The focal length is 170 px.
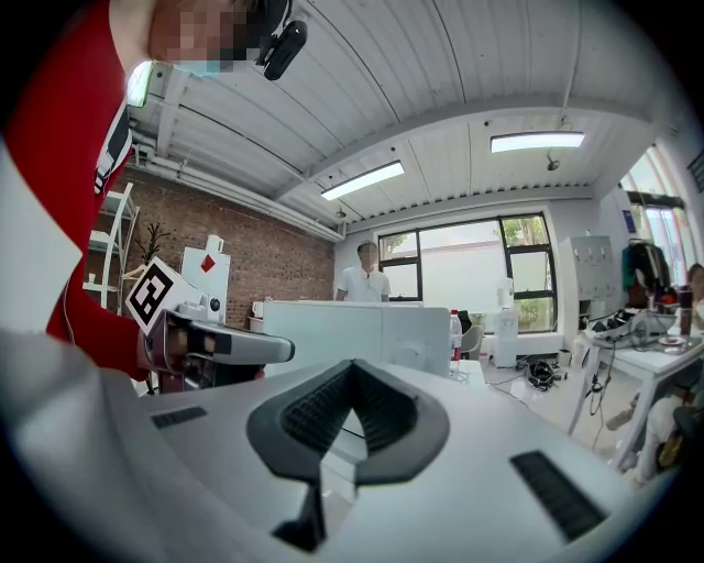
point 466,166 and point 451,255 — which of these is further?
point 451,255

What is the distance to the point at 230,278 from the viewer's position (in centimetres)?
220.1

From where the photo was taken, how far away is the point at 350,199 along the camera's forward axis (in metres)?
2.948

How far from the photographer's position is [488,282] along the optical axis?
2.547 metres

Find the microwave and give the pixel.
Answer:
(340, 329)

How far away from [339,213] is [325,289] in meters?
1.867

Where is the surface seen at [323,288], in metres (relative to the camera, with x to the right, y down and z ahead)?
(-0.694, 0.221, 3.915)

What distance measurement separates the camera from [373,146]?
5.102 ft

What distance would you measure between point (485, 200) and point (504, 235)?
2.437 feet

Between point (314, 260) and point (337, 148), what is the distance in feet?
7.744

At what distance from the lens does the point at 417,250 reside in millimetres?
3347

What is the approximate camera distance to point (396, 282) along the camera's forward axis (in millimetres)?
3550

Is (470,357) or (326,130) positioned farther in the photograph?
(326,130)

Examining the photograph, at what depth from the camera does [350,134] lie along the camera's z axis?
5.176 feet

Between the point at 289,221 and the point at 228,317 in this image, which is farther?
the point at 289,221

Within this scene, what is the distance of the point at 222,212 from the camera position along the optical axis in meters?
2.080

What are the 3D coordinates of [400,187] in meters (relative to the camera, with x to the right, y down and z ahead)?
(0.808, -1.555, 2.544)

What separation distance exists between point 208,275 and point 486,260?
4242 mm
